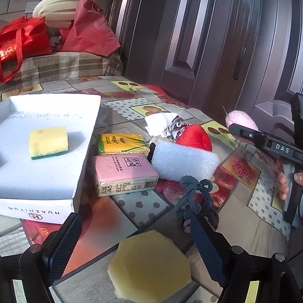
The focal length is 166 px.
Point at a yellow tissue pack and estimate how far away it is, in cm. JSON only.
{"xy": [123, 144], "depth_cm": 22.6}
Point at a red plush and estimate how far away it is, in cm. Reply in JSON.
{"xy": [194, 138], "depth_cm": 23.1}
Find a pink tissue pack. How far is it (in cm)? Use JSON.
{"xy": [124, 175], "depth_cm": 18.2}
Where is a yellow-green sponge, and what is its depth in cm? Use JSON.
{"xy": [48, 142], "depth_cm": 20.1}
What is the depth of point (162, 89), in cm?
86.6
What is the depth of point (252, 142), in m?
0.20
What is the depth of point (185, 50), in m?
0.66
